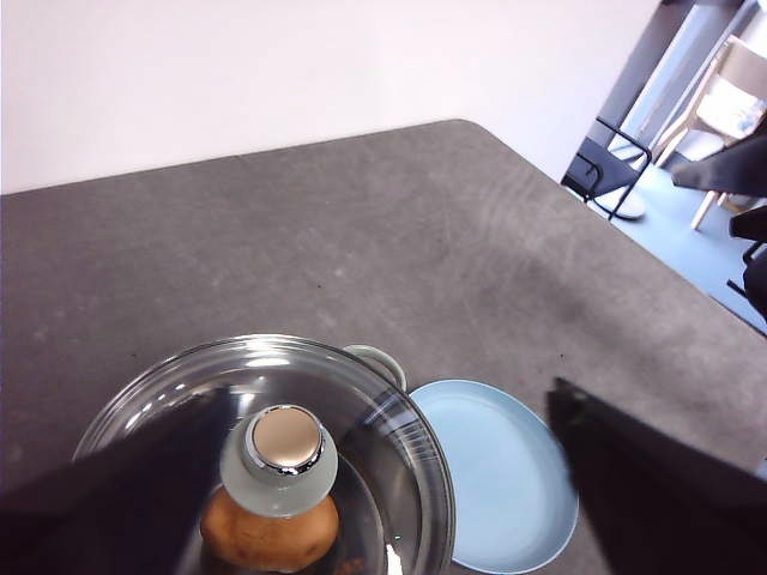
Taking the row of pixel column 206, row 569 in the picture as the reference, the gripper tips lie above it.
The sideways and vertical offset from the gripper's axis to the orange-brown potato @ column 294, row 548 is 6.3 centimetres left and 20.7 centimetres down.
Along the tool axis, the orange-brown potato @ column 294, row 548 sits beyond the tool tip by 15.5 centimetres.
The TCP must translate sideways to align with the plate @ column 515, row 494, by 2.2 centimetres right.
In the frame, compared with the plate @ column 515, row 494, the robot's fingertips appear higher.
